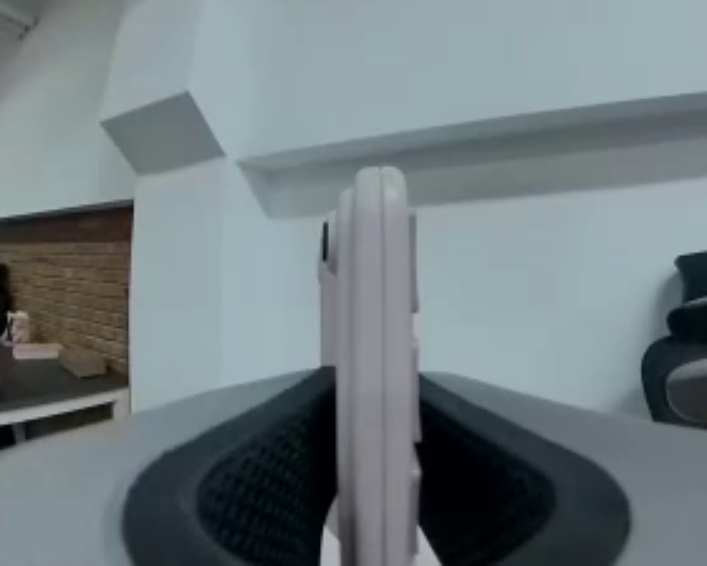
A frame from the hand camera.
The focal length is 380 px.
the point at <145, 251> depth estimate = 109.2 cm
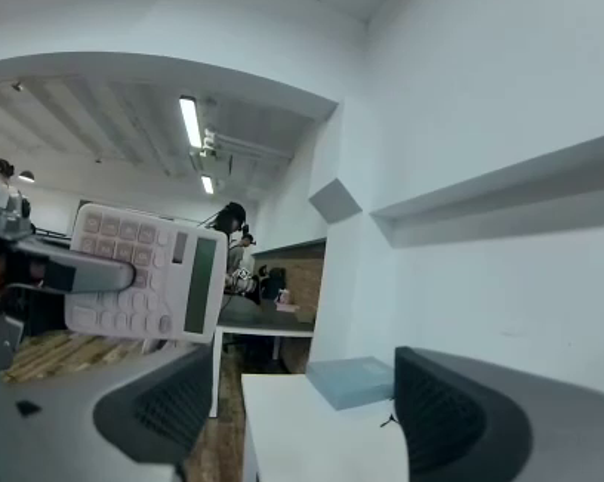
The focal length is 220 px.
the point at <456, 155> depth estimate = 59.7 cm
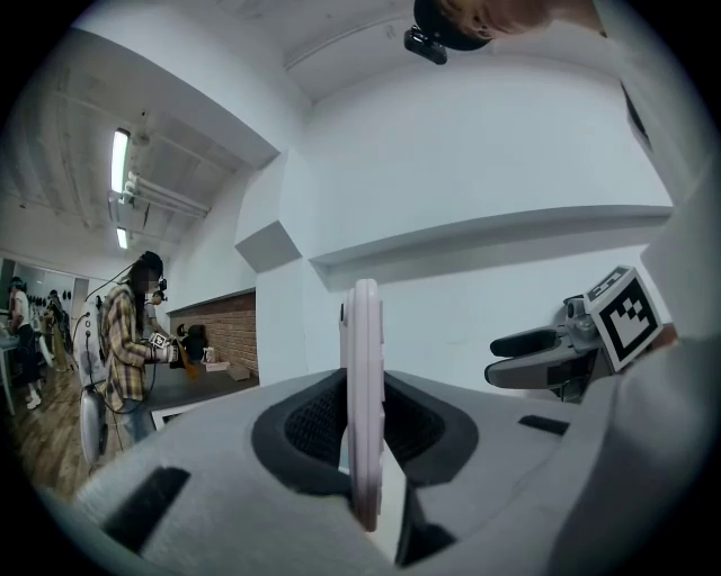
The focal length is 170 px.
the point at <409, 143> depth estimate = 64.1 cm
